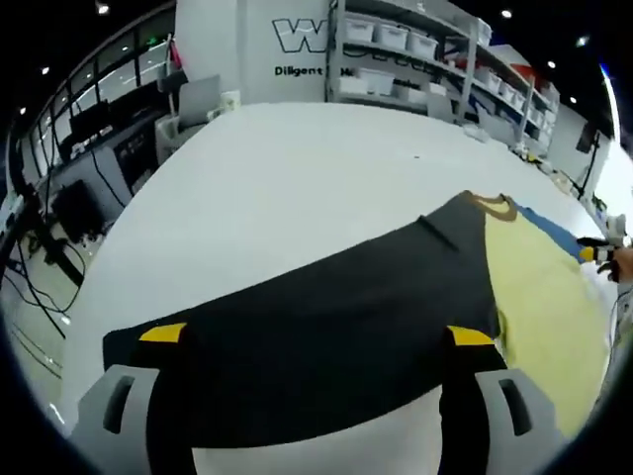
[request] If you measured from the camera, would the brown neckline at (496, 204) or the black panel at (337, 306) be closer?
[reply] black panel
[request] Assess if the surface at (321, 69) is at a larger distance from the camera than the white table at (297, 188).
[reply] Yes
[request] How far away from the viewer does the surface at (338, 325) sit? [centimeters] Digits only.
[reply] 12.3
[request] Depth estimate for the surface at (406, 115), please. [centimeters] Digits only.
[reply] 73.3
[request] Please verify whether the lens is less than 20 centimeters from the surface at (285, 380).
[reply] Yes
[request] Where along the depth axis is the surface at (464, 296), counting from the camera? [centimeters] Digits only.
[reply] 14.0
